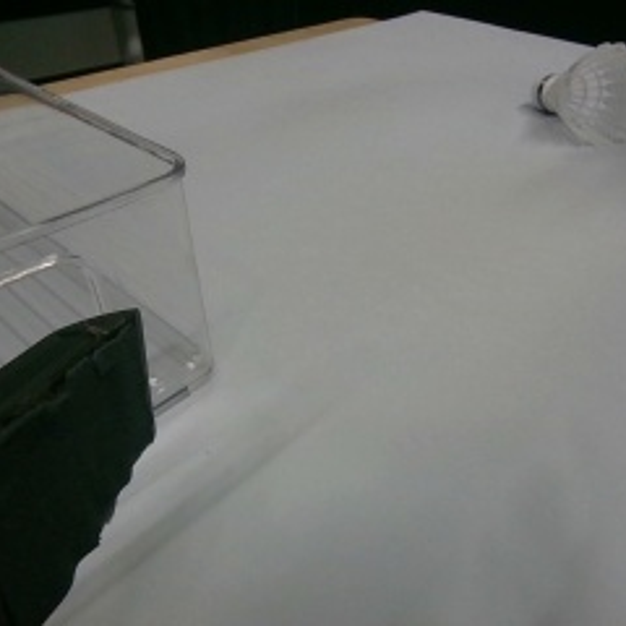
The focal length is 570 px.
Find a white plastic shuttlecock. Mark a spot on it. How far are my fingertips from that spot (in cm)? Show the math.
Where the fingertips would meet: at (424, 351), depth ≈ 11.4 cm
White plastic shuttlecock: at (593, 95), depth ≈ 38.0 cm
Forward = object depth - fingertip depth = 38.0 - 11.4 = 26.6 cm
Right of the fingertips ≈ 13.7 cm
Down from the fingertips ≈ -15.5 cm
Straight-line distance = √(forward² + right² + down²) = √(26.6² + 13.7² + (-15.5)²) = 33.7 cm
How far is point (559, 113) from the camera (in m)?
0.39
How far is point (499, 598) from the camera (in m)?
0.14
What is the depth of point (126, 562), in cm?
14.7
